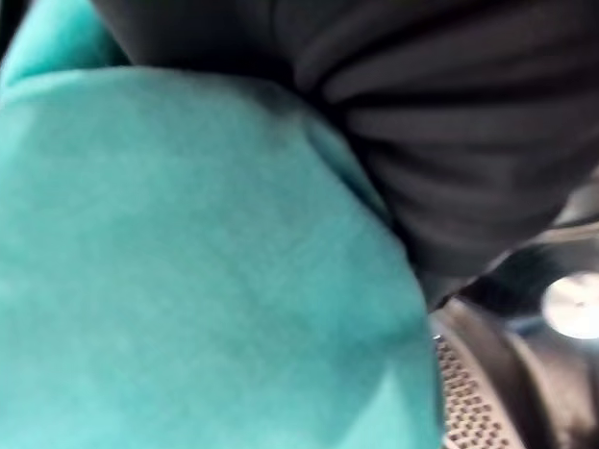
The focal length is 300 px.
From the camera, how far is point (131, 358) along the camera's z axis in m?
0.067

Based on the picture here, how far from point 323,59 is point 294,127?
0.057 feet

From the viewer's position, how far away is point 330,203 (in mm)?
81

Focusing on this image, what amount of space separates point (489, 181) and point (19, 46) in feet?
0.385

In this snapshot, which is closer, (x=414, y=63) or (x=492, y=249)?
(x=414, y=63)

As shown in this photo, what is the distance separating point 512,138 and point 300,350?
0.225ft

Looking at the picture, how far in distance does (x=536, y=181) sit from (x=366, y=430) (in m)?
0.081

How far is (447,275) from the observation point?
0.100 m

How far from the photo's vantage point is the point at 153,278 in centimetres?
7.1

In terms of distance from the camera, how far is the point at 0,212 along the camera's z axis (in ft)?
0.221

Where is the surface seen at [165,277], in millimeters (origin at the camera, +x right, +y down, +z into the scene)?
(-32, 13, 72)

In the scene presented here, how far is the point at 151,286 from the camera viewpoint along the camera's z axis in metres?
0.071

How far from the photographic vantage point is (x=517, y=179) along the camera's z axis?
7.3 cm

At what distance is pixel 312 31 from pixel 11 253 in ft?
0.271

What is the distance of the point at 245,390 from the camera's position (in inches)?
2.78

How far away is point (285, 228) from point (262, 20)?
4.9 cm

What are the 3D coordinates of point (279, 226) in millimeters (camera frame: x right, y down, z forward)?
(-5, 1, 80)

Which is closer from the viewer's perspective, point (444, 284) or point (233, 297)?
point (233, 297)

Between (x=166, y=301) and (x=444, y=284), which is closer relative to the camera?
(x=166, y=301)

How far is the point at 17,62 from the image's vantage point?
0.074m

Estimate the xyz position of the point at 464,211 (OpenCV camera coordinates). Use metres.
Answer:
(0.044, -0.004, 0.079)
